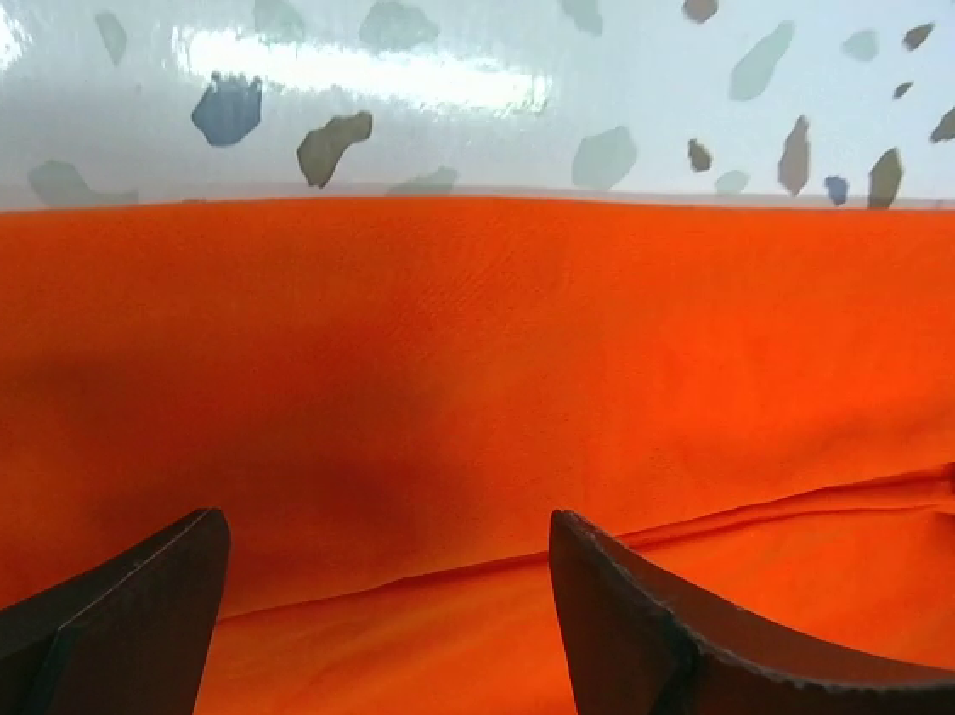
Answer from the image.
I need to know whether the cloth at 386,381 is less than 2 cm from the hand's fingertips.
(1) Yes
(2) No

(2)

